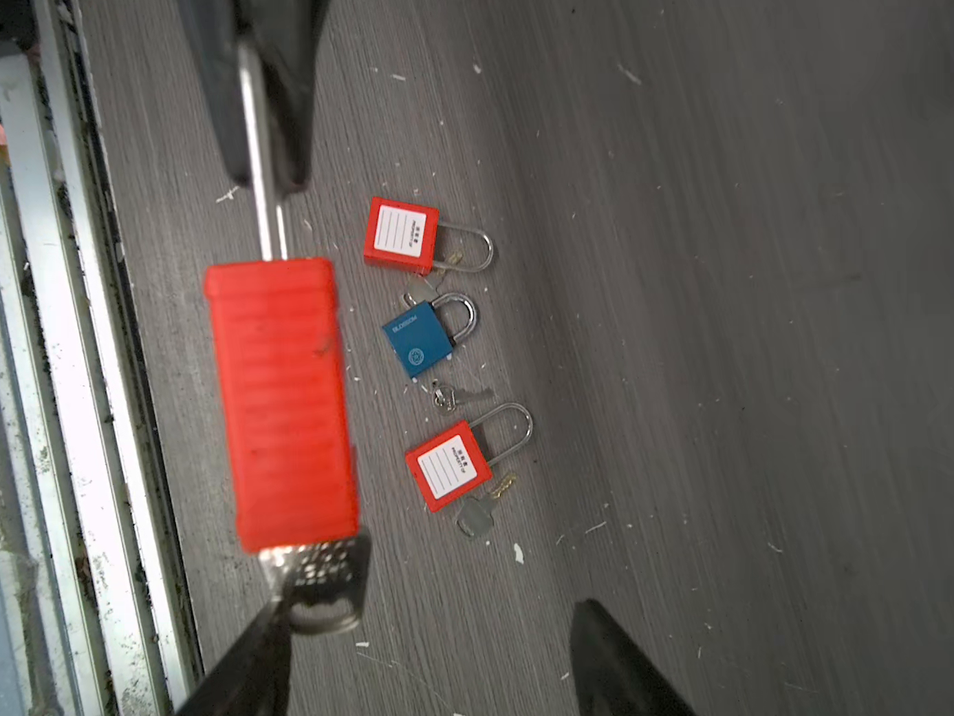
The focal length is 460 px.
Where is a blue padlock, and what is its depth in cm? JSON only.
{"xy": [417, 334], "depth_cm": 30.2}
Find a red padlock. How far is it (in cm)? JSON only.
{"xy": [449, 467], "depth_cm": 29.2}
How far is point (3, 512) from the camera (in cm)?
27.5
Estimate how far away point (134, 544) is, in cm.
29.2
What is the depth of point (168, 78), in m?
0.312
